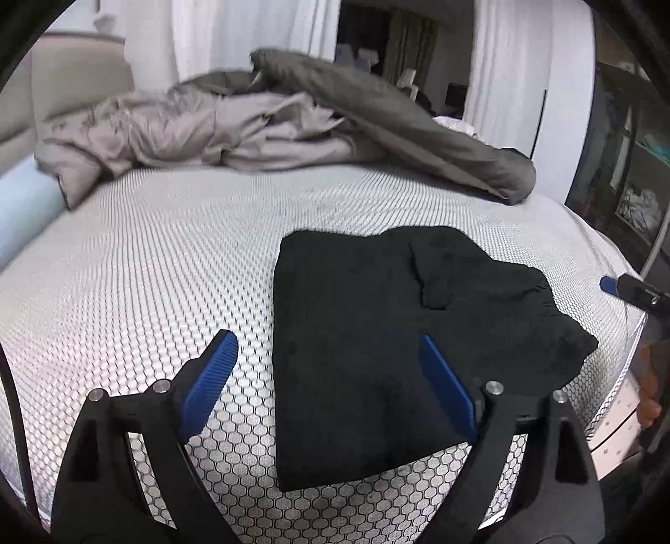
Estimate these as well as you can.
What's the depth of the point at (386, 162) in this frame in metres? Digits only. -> 0.820
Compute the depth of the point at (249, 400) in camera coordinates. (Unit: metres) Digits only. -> 0.221
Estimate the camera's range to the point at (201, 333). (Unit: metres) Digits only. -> 0.279
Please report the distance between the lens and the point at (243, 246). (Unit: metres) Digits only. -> 0.416
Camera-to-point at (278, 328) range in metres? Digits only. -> 0.249
